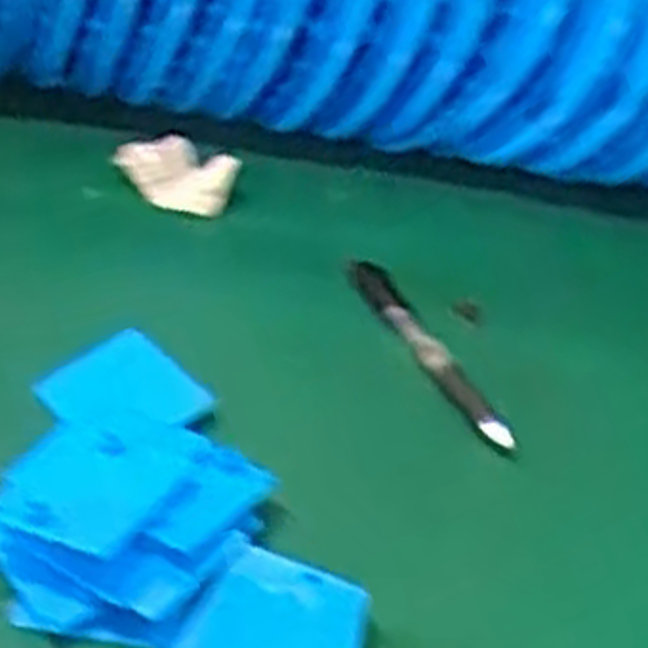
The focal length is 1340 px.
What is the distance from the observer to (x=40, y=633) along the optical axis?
461 millimetres

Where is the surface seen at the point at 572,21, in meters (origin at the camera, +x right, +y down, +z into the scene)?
(0.114, -0.138, 0.629)

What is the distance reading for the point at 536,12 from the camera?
2.082ft

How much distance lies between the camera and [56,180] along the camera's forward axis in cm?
63.7

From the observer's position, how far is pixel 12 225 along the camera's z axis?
0.64m

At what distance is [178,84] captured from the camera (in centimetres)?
66.8

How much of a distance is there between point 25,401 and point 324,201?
17.1cm

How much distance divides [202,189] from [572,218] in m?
0.18

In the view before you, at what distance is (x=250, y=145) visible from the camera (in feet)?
2.24

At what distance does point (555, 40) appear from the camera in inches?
24.74

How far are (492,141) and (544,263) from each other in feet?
0.23

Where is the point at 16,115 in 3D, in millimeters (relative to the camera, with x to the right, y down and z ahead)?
(-152, -102, 679)

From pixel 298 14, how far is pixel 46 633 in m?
0.32

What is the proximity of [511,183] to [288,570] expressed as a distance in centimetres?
26.9

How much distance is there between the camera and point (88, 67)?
2.206 feet

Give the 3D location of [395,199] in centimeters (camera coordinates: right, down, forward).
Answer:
(3.5, -6.0, 66.2)

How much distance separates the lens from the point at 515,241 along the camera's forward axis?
0.64 metres

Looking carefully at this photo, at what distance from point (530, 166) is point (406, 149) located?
6.2 cm
